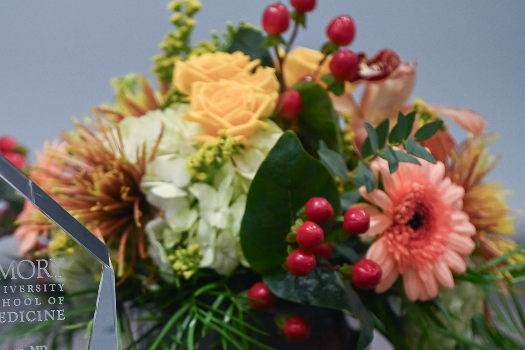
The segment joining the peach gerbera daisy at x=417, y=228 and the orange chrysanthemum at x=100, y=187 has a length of 0.233 m.
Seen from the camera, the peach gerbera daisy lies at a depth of 0.891 m.
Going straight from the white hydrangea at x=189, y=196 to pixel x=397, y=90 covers 0.185 m.
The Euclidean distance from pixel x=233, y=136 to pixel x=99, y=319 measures 0.181 m.
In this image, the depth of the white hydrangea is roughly 0.913 m.
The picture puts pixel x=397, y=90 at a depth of 0.946 m.
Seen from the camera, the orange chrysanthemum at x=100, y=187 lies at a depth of 0.913 m.
